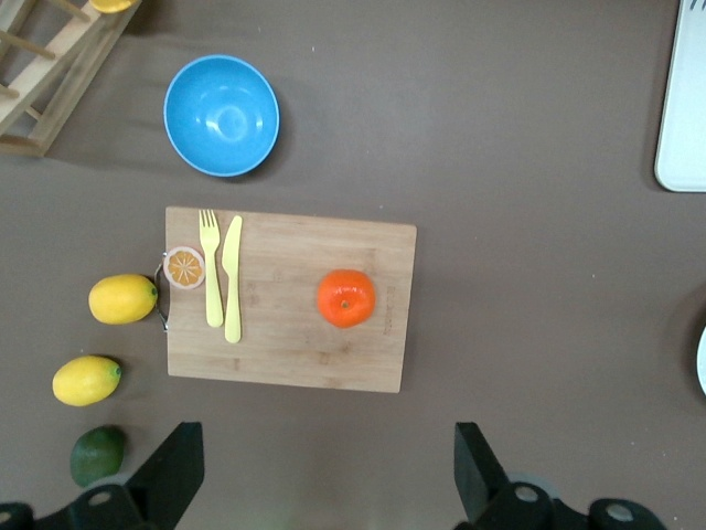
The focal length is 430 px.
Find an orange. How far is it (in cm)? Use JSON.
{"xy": [346, 292], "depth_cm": 51.7}
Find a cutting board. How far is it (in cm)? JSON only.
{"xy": [288, 347], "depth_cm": 59.2}
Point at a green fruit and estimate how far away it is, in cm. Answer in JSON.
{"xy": [99, 449], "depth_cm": 58.1}
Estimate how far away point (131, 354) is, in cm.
60.6
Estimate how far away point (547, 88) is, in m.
0.538
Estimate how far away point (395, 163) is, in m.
0.556
